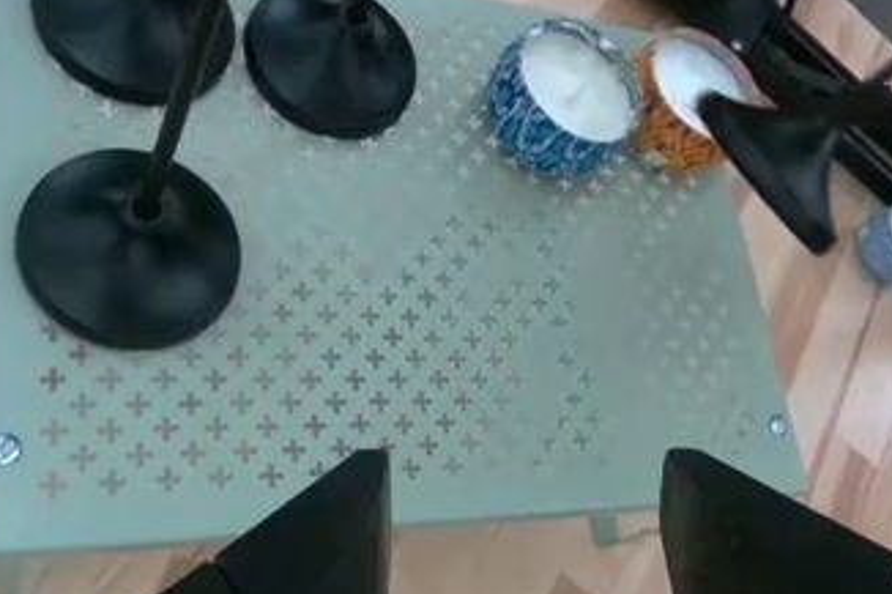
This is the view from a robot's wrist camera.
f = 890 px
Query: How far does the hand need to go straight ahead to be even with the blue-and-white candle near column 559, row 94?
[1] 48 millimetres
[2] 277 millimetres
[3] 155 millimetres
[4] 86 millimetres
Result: [2] 277 millimetres
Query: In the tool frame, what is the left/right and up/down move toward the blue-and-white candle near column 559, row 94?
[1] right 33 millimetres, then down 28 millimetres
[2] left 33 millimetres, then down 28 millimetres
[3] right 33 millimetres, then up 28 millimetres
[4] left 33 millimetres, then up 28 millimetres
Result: [3] right 33 millimetres, then up 28 millimetres
